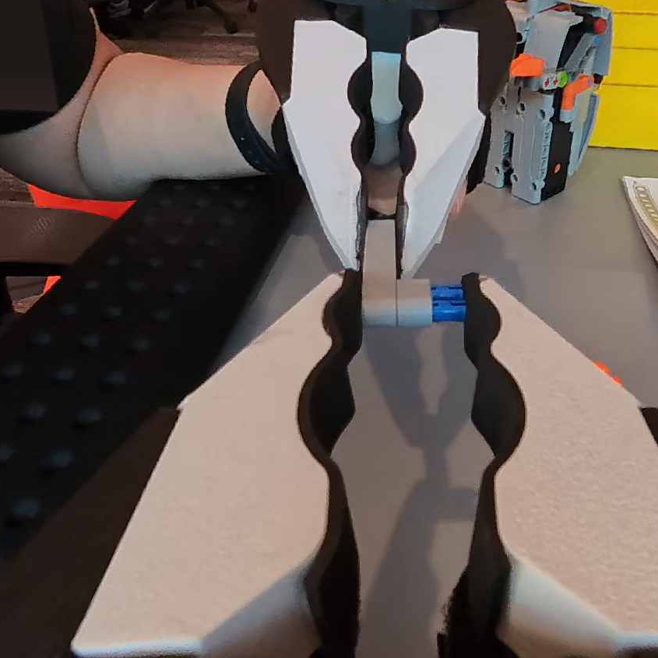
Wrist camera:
In this picture, how far from the camera is the spot at pixel (289, 635)?
0.071 m
In this picture, how far from the camera is the spot at pixel (304, 43)?
0.216 m
In this picture, how far from the camera is the spot at pixel (624, 46)?
0.410 m
In this picture, how far from the camera is the spot at pixel (642, 230)?
0.366 m
In this picture, how far from the camera is the spot at pixel (107, 487)?
0.086 m
